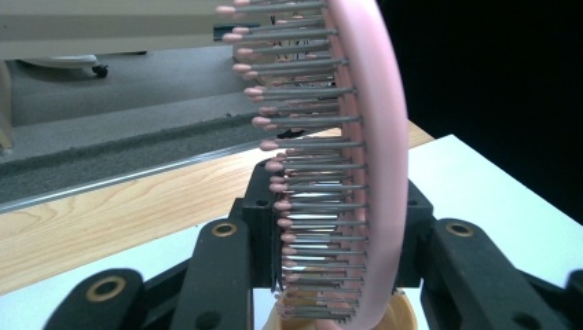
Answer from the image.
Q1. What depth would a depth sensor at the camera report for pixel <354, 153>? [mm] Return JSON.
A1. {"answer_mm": 72}

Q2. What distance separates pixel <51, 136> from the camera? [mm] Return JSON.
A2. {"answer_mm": 1166}

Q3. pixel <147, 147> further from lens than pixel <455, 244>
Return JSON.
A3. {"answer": true}

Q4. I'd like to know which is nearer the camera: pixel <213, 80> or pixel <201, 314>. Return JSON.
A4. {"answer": "pixel <201, 314>"}

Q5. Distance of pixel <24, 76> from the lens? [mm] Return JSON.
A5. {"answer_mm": 1419}

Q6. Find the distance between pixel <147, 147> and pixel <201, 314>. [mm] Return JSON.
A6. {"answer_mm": 1298}

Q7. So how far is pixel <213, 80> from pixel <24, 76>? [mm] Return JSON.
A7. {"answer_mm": 884}

